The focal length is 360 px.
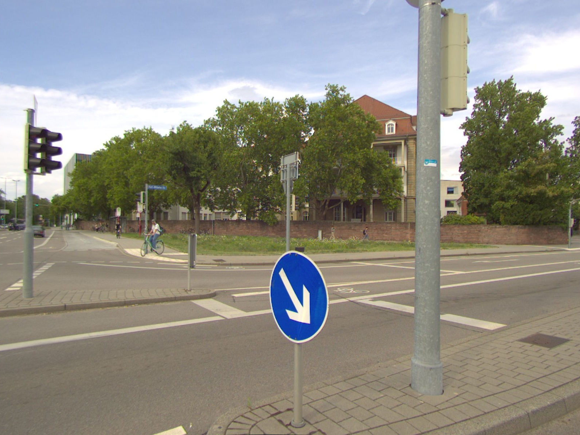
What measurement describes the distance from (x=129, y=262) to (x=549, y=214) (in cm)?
5927

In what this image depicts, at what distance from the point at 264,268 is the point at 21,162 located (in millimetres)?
8581

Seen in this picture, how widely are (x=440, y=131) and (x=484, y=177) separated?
186ft

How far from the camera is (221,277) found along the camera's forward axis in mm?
10503

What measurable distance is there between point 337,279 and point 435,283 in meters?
2.64

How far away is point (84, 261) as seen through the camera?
42.7 feet

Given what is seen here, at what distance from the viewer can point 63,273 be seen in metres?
10.1

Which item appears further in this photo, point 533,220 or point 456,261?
point 533,220

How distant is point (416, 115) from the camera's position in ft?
10.0

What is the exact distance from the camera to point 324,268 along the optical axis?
13.9 metres

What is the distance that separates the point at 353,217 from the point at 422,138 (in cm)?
5323

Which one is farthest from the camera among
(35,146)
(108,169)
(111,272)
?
(108,169)

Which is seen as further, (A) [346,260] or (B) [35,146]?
(A) [346,260]

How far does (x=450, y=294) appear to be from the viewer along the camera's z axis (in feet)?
26.7

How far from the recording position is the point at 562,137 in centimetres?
4708

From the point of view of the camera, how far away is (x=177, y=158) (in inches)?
1218

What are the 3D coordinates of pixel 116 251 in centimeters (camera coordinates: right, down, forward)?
(-861, 162, 1722)

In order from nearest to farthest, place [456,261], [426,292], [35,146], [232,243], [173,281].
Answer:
[35,146]
[426,292]
[173,281]
[456,261]
[232,243]

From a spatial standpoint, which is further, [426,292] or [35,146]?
[426,292]

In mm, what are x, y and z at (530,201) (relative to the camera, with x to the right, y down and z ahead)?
(28960, -1914, 44803)

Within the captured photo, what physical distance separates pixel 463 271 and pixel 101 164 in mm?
63070

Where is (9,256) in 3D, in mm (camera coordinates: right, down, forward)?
(-11505, 1551, 14017)

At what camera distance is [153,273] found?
36.0 feet
